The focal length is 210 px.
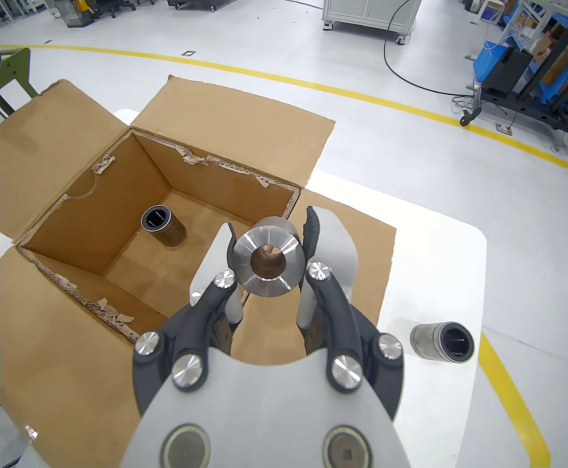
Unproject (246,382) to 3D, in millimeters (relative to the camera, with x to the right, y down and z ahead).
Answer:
(-7, 43, 56)

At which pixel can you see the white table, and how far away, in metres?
(426,249), 0.384 metres

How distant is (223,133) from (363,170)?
118.5 cm

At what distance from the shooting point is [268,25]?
2511 millimetres

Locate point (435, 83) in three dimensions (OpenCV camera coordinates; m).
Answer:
(1.462, -1.288, 1.738)

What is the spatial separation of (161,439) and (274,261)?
74 mm

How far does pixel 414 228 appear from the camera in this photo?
40.5 cm

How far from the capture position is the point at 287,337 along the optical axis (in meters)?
0.191

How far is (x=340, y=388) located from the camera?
0.173ft

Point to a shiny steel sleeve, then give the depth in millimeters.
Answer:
(270, 263), 107 millimeters

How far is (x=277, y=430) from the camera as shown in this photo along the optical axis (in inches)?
1.87

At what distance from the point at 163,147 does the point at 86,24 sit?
4600 millimetres

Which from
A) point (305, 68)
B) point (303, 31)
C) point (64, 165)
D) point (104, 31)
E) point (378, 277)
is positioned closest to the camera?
point (378, 277)

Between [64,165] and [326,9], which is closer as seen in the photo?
[64,165]

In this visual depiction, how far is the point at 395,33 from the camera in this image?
7.272 feet

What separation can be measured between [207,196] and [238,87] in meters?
1.864

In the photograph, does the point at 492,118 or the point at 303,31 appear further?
the point at 303,31

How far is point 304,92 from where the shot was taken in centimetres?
174.6

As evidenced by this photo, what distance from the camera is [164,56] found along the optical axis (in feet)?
7.207
